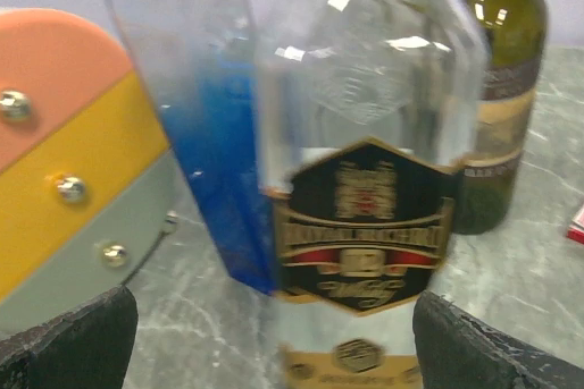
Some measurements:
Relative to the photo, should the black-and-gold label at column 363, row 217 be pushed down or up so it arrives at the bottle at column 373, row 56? up
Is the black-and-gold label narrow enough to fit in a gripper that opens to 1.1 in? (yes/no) no
